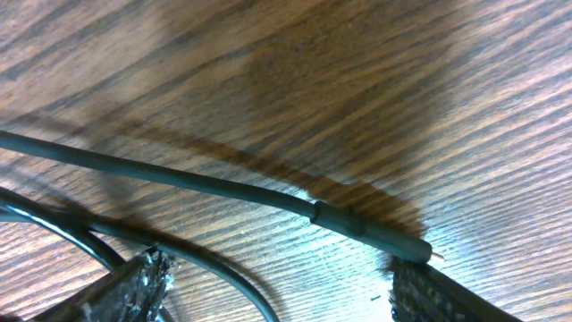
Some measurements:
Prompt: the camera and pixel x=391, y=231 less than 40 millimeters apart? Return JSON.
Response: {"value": false}

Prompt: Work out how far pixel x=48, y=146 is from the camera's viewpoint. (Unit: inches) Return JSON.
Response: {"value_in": 3}

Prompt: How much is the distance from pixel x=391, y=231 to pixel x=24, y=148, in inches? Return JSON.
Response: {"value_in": 4}

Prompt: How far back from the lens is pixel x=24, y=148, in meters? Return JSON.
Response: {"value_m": 0.08}

